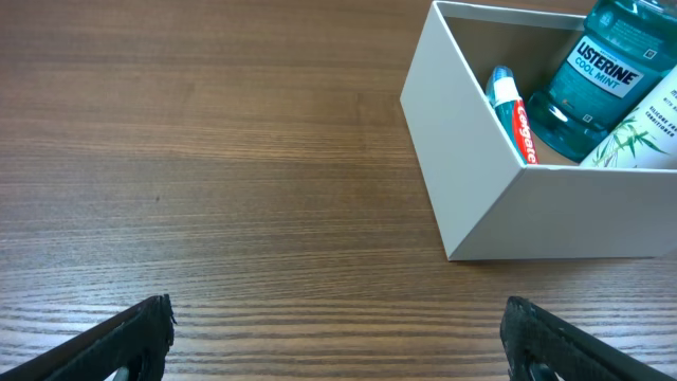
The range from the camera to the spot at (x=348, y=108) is 13 inches.
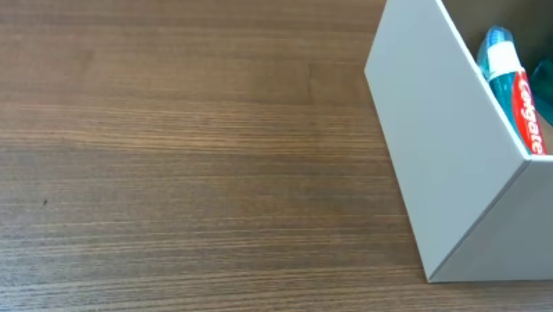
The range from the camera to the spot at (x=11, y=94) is 12 inches.
